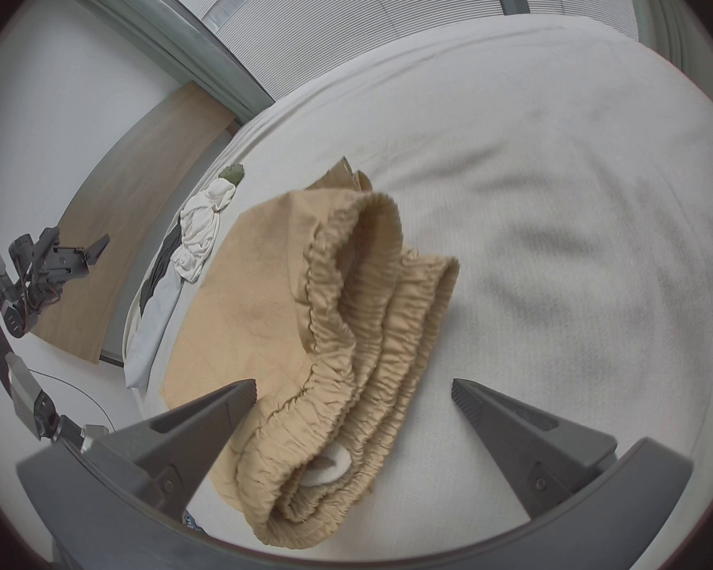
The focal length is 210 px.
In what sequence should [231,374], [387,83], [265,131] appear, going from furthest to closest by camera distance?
[265,131] > [387,83] > [231,374]

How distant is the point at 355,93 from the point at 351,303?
438 millimetres

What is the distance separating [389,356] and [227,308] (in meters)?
0.16

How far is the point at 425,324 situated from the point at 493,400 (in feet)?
0.14

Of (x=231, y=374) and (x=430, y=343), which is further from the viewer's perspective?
(x=231, y=374)

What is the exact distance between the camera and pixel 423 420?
0.09 meters

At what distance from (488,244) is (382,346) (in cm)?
8.1

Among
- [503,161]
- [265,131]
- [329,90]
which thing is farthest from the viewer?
[265,131]

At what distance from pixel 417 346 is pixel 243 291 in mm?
159

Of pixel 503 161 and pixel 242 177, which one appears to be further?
pixel 242 177

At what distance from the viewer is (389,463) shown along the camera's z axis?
8.8 centimetres

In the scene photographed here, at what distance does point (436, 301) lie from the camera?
0.09 m

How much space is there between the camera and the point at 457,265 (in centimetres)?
8.9

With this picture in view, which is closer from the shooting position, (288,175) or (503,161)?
(503,161)

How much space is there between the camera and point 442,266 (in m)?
0.09

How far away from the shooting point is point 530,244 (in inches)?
3.59

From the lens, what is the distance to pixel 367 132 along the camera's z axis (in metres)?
0.22

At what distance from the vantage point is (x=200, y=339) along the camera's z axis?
0.17 metres

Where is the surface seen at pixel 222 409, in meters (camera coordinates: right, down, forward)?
(-0.050, 0.047, 0.064)

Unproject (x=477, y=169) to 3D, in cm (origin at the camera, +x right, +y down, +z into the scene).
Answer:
(8.6, -8.0, 12.4)

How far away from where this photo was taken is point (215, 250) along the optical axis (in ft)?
1.06

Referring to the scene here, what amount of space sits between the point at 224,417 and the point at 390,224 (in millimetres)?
101

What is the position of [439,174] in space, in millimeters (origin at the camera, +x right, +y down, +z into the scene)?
(63, -83, 141)
